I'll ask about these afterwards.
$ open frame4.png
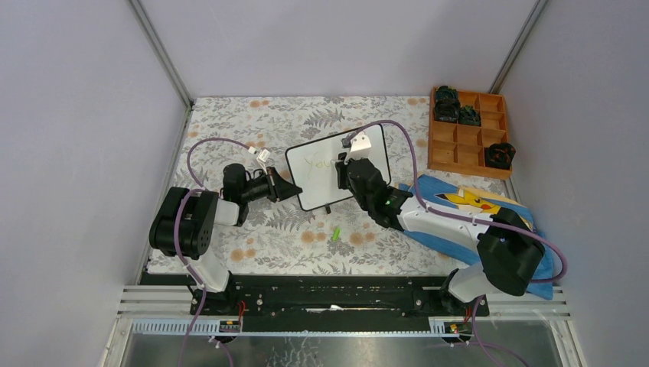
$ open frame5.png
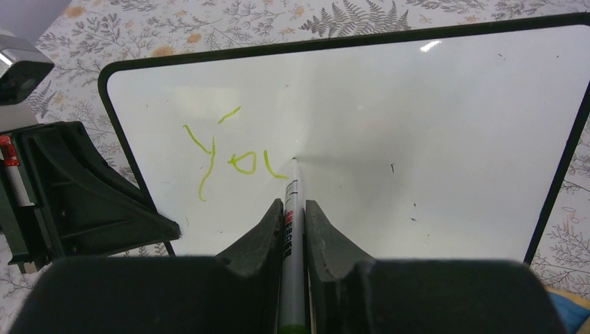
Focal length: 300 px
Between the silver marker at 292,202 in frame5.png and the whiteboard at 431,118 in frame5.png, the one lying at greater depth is the whiteboard.
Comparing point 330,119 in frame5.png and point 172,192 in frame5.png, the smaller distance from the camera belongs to point 330,119 in frame5.png.
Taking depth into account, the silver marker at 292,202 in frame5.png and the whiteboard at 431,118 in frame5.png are 0.12 m apart.
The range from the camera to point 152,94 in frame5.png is 0.20 m.
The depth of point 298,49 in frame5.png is 0.18 m.
